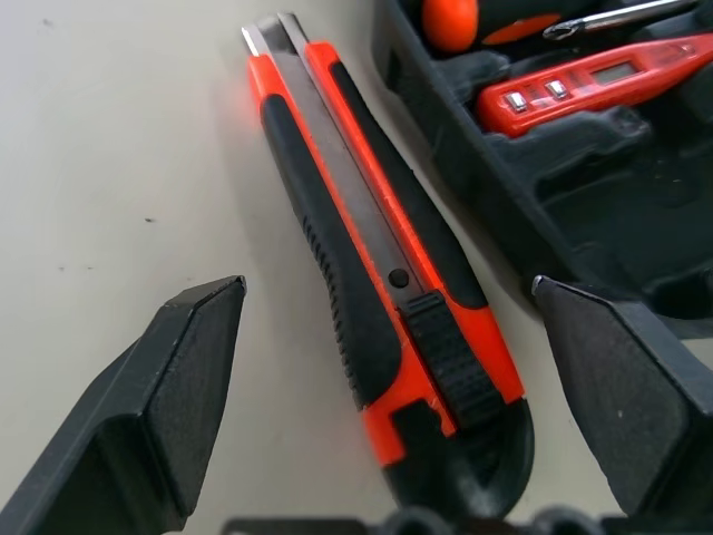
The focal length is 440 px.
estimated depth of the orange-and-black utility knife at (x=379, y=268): 4.5 inches
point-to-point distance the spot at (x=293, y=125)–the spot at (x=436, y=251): 2.2 inches
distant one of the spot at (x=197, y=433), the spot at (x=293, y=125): the spot at (x=293, y=125)
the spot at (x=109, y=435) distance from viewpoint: 2.2 inches
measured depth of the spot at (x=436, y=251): 4.5 inches
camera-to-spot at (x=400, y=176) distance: 4.8 inches
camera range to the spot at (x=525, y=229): 4.3 inches
